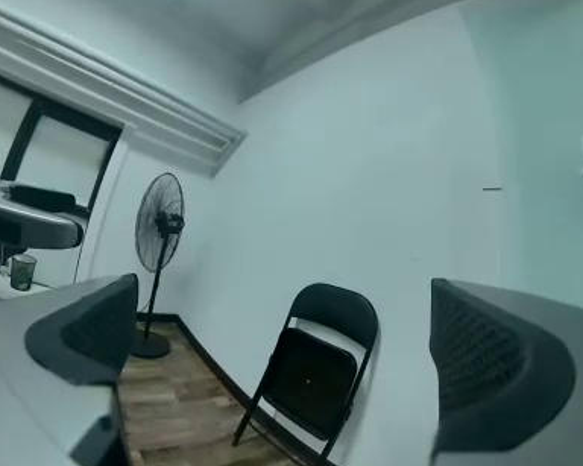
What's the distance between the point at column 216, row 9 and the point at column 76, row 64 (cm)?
161.4 cm or so.
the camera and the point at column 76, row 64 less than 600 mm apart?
no
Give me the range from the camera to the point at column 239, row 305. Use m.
Somewhere near 1.613 m.
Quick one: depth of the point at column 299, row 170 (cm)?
Somewhere near 144.4 cm.
